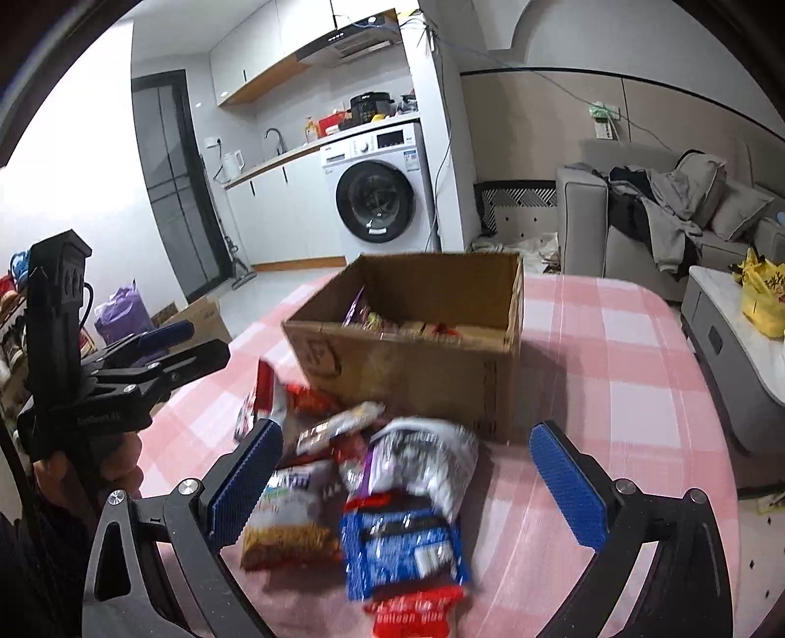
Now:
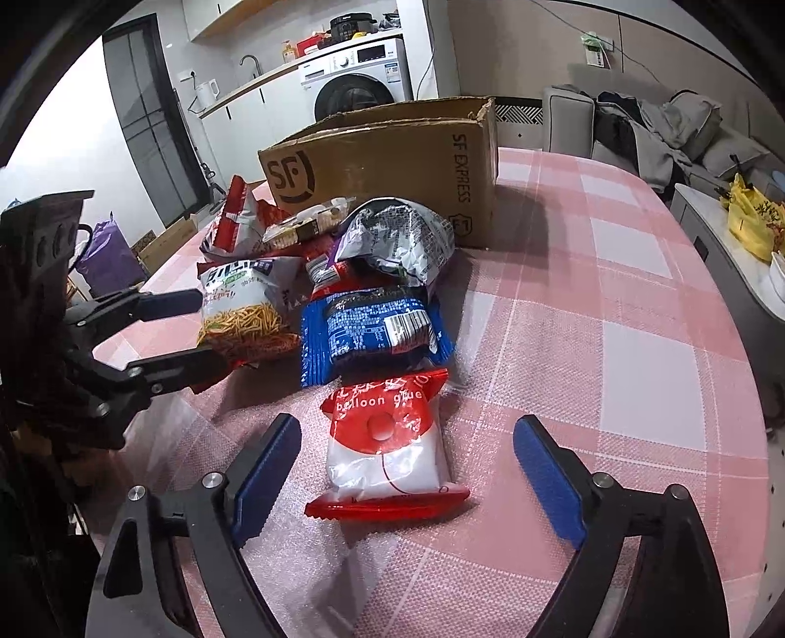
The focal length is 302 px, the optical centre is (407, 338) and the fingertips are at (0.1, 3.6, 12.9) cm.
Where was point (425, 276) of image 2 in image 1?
[450, 512]
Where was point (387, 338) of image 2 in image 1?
[416, 571]
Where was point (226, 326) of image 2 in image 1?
[274, 539]
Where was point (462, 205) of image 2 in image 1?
[487, 413]
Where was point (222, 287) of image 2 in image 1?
[266, 500]
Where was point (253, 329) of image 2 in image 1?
[300, 544]
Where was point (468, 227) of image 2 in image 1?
[492, 429]
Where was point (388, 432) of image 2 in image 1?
out of view
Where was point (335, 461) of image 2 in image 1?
out of view
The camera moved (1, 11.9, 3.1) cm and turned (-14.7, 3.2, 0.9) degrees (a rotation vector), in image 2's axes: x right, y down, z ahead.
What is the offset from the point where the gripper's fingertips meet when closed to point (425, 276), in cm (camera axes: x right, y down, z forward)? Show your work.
In image 1: (450, 512)
Lens distortion: too large to triangulate
Depth by eye ≈ 19.7 cm
Right of the camera = (x - centre x) × depth / focal length = (425 - 407) × 19.7 / 302 = 1.2 cm
Down from the camera = (y - centre y) × depth / focal length = (276 - 338) × 19.7 / 302 = -4.0 cm
Offset = (right, down, depth) - fingertips = (1.2, -4.0, 19.7) - (0.1, 3.6, 12.9) = (1.1, -7.6, 6.8) cm
Between the fingers? no
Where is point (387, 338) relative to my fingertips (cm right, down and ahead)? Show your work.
In image 1: (416, 571)
Lens distortion: too large to triangulate
Depth by eye ≈ 17.5 cm
Right of the camera = (x - centre x) × depth / focal length = (387 - 407) × 17.5 / 302 = -1.2 cm
Down from the camera = (y - centre y) × depth / focal length = (338 - 338) × 17.5 / 302 = 0.0 cm
Offset = (right, down, depth) - fingertips = (-1.2, 0.0, 17.5) - (0.1, 3.6, 12.9) = (-1.3, -3.6, 4.6) cm
Between the fingers? no
